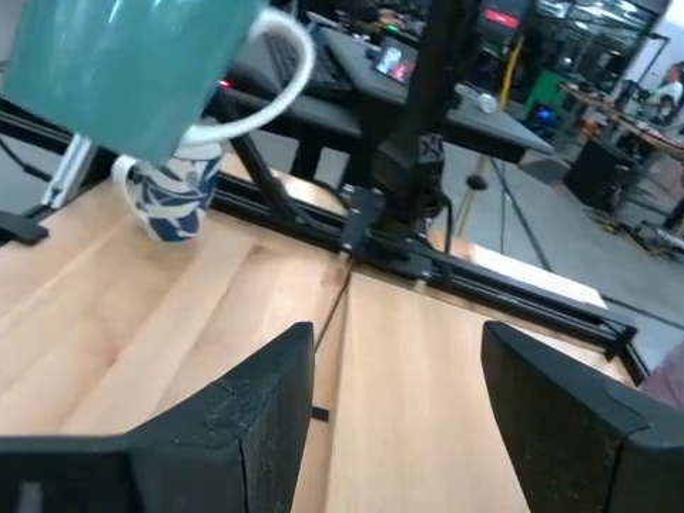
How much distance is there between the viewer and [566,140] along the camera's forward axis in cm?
509.2

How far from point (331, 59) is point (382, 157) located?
657mm

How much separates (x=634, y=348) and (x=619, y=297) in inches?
106.26

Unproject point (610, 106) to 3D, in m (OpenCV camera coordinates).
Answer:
(2.664, -1.489, 4.502)

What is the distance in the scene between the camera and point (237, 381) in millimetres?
75

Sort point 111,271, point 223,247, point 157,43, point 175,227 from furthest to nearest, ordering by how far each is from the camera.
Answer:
point 223,247 > point 175,227 > point 111,271 > point 157,43

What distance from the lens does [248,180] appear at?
666mm

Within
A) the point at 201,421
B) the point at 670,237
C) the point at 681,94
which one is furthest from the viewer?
the point at 681,94

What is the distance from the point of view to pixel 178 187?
468 mm

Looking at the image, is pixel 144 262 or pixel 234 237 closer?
pixel 144 262

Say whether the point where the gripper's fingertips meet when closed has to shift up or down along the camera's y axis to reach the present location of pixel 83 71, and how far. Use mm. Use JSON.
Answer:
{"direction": "up", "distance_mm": 99}

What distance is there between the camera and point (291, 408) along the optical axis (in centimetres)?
8.3

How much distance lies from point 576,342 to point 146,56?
2.035ft

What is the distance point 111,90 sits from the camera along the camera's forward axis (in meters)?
0.21

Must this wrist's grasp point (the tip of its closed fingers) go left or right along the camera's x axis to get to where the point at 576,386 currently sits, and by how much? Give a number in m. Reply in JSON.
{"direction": "right", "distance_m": 0.022}

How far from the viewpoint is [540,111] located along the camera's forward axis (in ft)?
17.02

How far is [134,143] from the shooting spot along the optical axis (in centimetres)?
22.2

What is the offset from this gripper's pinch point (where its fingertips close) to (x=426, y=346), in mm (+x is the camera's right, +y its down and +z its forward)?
(36, 34, 164)

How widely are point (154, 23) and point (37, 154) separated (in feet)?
1.63

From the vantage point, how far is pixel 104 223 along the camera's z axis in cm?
50.6

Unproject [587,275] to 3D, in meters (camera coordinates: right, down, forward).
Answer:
(1.658, 0.130, 3.066)

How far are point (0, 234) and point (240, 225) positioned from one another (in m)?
0.24

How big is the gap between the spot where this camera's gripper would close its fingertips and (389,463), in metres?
0.11

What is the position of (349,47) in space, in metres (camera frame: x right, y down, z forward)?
(0.020, -0.510, 1.141)

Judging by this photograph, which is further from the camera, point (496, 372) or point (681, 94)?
point (681, 94)

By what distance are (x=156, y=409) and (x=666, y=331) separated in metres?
3.28

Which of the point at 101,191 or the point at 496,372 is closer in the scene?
the point at 496,372
